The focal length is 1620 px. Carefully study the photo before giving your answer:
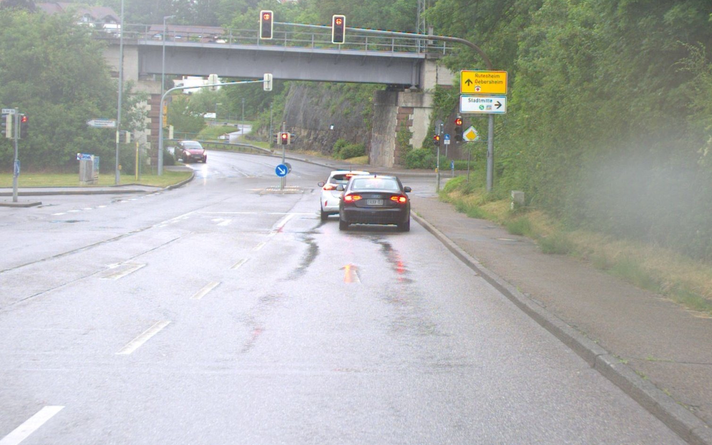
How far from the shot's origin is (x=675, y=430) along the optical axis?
9752mm

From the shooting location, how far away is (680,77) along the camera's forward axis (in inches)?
1114

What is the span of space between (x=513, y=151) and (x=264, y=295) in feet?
124

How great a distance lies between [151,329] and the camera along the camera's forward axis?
15627 millimetres

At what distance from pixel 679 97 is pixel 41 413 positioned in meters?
18.7

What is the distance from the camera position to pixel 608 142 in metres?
35.1

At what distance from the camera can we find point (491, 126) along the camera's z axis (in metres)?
65.7

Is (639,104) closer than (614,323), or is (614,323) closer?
(614,323)

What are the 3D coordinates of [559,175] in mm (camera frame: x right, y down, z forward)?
(5366, -1237, 42425)

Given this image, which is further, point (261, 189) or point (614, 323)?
point (261, 189)

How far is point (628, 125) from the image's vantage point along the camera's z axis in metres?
31.6

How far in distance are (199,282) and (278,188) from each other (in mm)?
52915

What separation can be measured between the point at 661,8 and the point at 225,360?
16716mm

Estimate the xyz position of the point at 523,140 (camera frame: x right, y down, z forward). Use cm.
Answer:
(559, -274, 5397)

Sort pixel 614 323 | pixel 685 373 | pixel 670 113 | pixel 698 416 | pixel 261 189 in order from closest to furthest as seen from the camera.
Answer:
pixel 698 416 < pixel 685 373 < pixel 614 323 < pixel 670 113 < pixel 261 189

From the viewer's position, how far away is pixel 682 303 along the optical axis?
20.2 meters

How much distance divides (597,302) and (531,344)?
4.98 meters

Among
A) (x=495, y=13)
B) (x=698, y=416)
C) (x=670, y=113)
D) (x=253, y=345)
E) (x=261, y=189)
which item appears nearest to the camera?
(x=698, y=416)

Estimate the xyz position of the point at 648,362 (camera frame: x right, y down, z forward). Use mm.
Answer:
(2267, 1080, 12502)

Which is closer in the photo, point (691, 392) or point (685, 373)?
point (691, 392)

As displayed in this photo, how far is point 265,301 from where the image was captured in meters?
18.9

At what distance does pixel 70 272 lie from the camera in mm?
23476

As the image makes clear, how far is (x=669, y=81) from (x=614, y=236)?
5.40 meters
